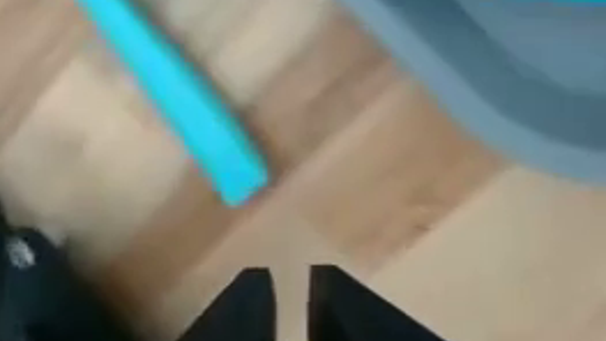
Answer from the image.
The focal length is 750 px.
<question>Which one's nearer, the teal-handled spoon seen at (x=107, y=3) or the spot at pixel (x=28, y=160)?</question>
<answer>The teal-handled spoon seen at (x=107, y=3).</answer>
